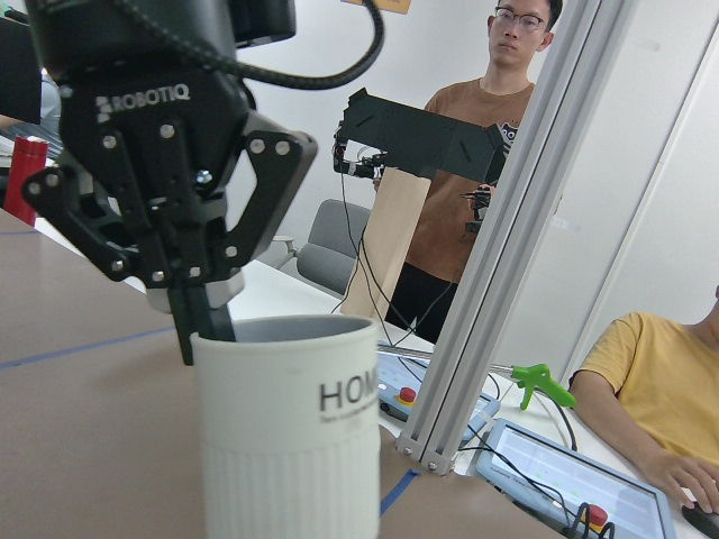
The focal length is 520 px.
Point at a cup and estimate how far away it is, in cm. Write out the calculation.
Pixel: (290, 429)
Opposite edges: (201, 430), (377, 426)
Apparent size = √((377 - 201)² + (430 - 426)²) = 176 px
Real size ≈ 6.6 cm
Distance = focal length × real size / apparent size = 520 × 6.6 / 176 = 19.5 cm
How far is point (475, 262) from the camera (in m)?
0.559
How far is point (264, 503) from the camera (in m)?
0.180
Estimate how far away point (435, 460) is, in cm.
59.5
